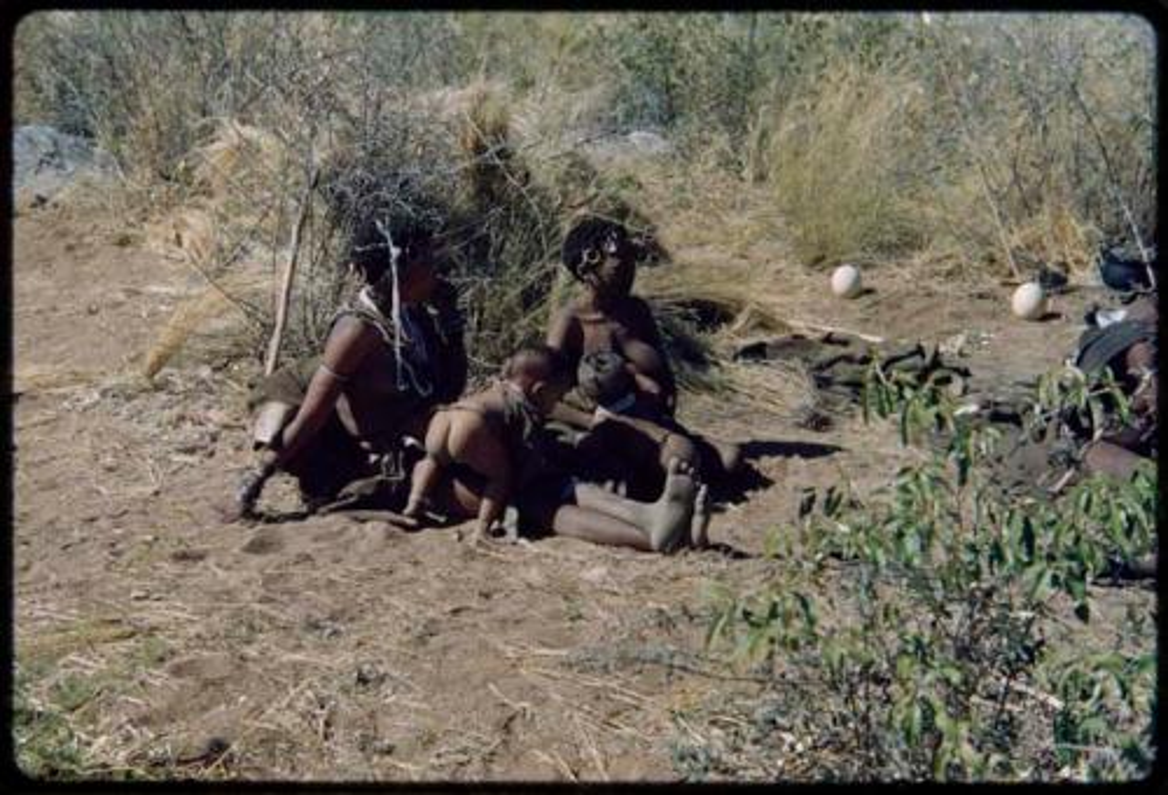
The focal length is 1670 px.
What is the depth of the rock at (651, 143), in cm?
1072.7
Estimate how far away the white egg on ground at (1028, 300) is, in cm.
867.2
